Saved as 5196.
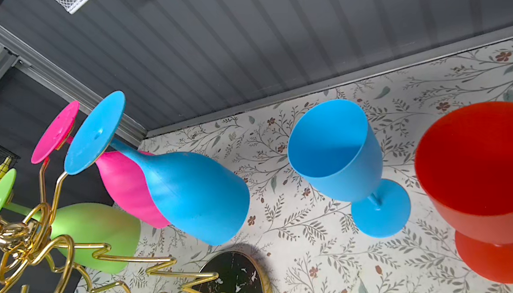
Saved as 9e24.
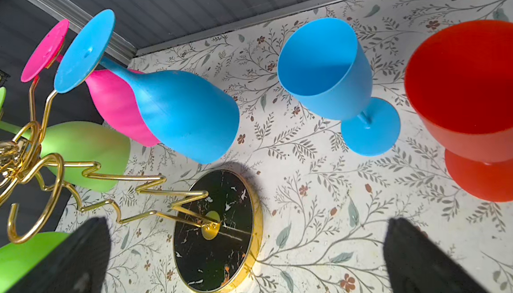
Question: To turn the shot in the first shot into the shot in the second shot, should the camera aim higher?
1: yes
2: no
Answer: 2

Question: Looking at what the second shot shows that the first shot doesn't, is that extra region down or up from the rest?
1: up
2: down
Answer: 2

